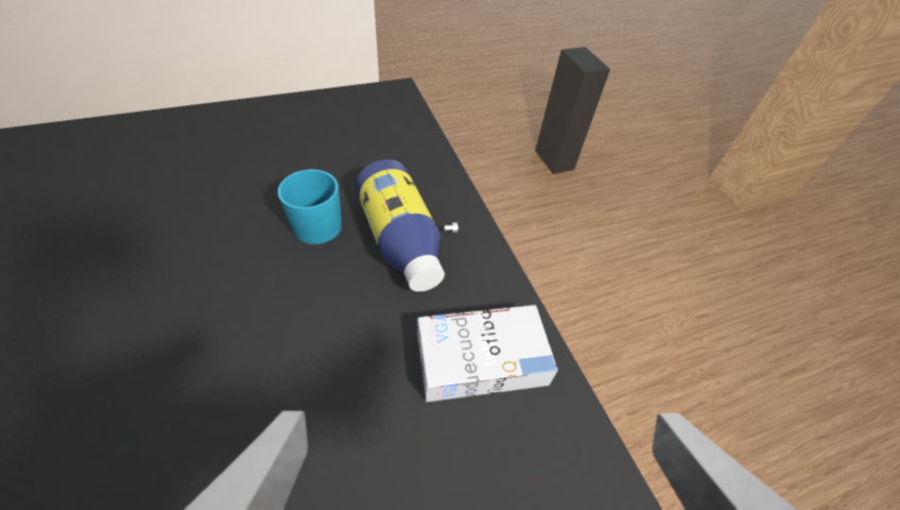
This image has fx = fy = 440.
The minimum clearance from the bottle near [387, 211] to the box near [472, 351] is 3 centimetres.
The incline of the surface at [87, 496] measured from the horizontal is 0 degrees.
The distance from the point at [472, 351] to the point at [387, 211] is 14 centimetres.
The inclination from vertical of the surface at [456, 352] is 90 degrees.
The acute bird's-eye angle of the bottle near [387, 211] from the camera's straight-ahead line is 27 degrees.
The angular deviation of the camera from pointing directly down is 40 degrees.
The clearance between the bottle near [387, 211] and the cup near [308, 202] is 2 centimetres.
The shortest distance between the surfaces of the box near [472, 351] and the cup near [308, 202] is 13 centimetres.
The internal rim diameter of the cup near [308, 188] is 5 centimetres.
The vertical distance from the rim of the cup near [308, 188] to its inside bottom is 4 centimetres.
